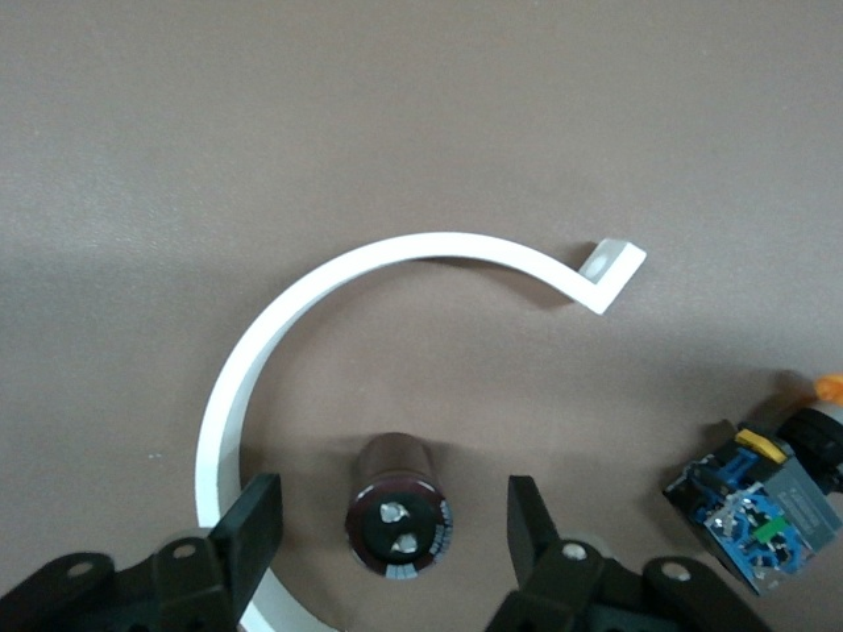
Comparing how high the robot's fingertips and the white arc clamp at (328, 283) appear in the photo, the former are lower.
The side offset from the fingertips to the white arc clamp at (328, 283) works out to 2.0 cm to the left.
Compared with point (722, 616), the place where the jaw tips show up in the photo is higher.
